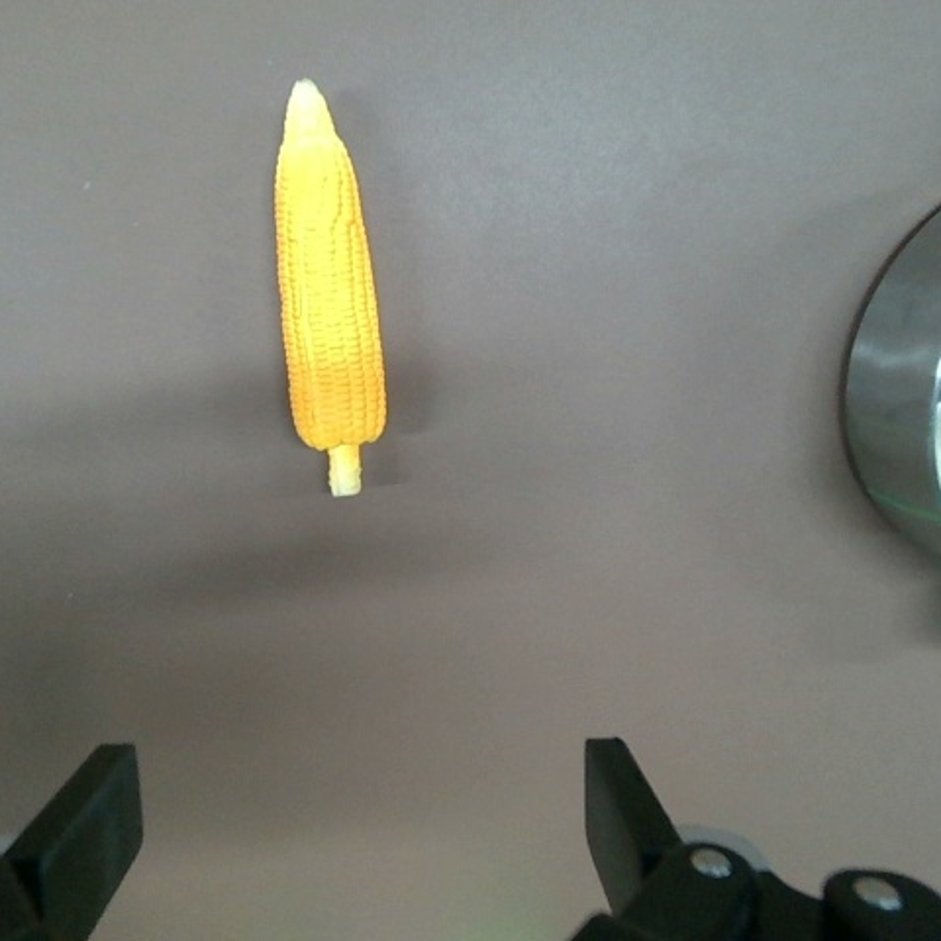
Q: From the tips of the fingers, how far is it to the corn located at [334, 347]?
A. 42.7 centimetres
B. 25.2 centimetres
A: B
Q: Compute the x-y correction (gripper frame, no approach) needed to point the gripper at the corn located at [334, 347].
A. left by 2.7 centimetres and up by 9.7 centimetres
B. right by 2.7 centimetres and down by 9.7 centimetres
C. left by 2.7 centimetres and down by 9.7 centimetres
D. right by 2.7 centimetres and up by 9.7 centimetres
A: A
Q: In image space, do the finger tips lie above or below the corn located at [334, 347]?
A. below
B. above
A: A
